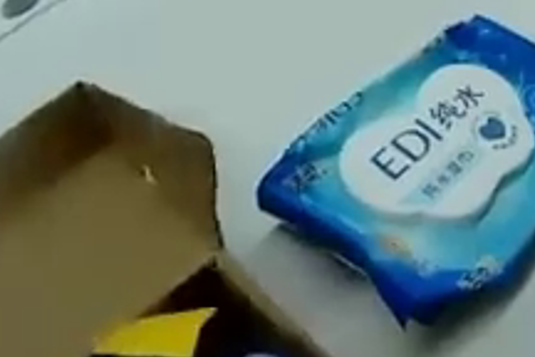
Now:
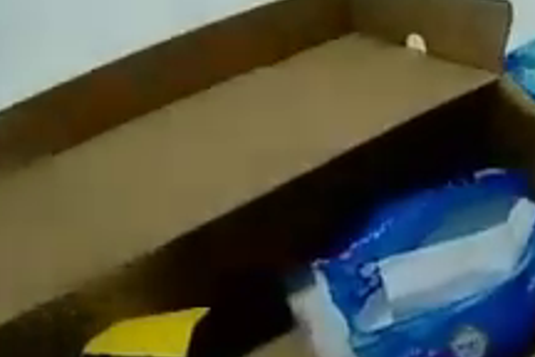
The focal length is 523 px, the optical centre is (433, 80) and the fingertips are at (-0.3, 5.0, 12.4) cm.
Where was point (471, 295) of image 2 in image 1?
out of view
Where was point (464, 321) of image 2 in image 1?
out of view
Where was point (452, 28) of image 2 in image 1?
[171, 169]
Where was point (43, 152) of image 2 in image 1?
out of view
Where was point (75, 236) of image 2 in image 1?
out of view
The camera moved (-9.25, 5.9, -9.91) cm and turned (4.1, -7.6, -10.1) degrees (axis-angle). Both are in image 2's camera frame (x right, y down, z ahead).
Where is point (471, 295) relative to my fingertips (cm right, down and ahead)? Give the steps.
Same point in image 1: out of view, so can't triangulate
Depth ≈ 20.4 cm
Right of the camera ≈ 1.6 cm
Down from the camera ≈ 8.9 cm
From the fingertips = (right, down, depth) − fingertips = (1.6, 8.9, 20.4) − (-0.3, 5.0, 12.4) = (1.9, 3.9, 8.0) cm
Would the fingertips close on that exact spot? no
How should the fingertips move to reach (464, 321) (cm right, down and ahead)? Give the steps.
Same point in image 1: out of view, so can't triangulate
Depth ≈ 19.8 cm
Right of the camera ≈ 1.3 cm
Down from the camera ≈ 9.8 cm
From the fingertips = (right, down, depth) − fingertips = (1.3, 9.8, 19.8) − (-0.3, 5.0, 12.4) = (1.6, 4.8, 7.4) cm
Would the fingertips close on that exact spot? no
